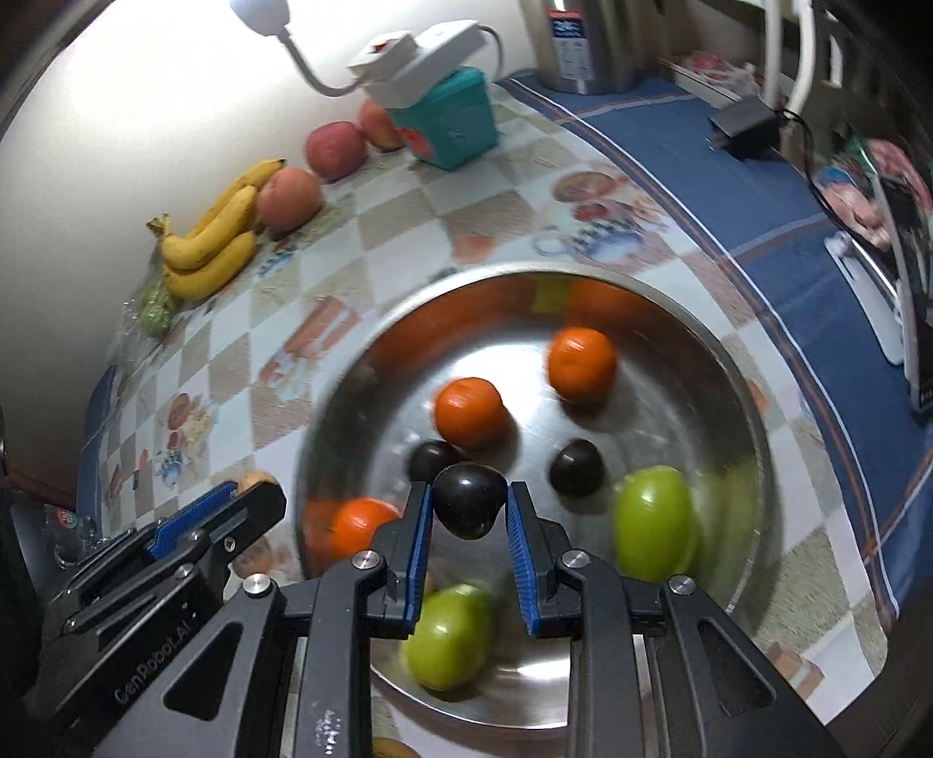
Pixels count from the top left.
To fit around the dark glossy fruit located at 467,493, the fingers should spread 24 mm.
From the steel bowl located at 681,406 to the dark glossy fruit located at 467,493 it is 120 mm.
Between the dark glossy fruit located at 467,493 and the steel bowl located at 681,406, the one lying at greater depth is the steel bowl.
